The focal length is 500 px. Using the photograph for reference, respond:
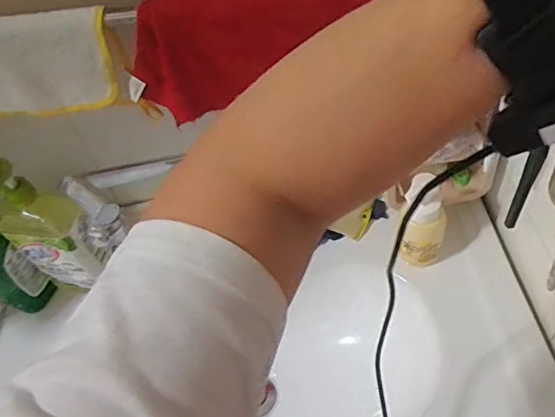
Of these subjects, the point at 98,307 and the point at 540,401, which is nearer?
the point at 98,307

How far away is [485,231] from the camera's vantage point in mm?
755

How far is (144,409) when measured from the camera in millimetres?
184

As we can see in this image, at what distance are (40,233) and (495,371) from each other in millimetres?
615

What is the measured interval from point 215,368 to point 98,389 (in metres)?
0.04

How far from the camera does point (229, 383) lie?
20.5 centimetres

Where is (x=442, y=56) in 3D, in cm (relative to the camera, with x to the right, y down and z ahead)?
(6.7, -6.2, 19.3)

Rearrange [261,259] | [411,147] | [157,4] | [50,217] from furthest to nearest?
[50,217], [157,4], [261,259], [411,147]

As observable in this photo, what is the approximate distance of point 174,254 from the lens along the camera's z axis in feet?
0.69

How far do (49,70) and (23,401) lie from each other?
443mm

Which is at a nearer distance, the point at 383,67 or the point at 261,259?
the point at 383,67

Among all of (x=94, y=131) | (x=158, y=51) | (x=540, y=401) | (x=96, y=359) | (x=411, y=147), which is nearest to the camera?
(x=96, y=359)

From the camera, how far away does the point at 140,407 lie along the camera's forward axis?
0.18 metres

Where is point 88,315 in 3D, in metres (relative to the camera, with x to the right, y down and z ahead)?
(-0.076, 0.043, 0.211)

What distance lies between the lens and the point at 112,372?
18.7cm

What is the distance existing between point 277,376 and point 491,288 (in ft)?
1.15

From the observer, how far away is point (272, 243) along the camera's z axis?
0.24 meters

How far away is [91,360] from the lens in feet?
0.63

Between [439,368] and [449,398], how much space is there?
0.04 meters

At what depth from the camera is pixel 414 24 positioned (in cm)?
19.0

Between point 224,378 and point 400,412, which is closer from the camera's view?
point 224,378

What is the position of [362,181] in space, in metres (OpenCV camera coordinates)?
(0.041, -0.013, 0.231)

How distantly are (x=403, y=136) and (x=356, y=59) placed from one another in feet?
0.13
